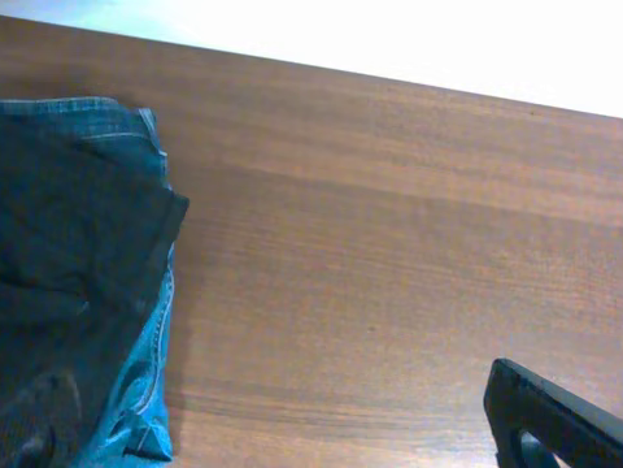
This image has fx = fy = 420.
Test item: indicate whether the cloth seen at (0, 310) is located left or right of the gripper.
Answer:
Left
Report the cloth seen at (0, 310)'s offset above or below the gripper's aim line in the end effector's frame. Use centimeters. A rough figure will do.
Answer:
12 cm down
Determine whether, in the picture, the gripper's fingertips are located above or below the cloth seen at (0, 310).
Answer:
Below
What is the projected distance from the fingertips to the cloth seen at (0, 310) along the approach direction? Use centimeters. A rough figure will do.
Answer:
19 cm
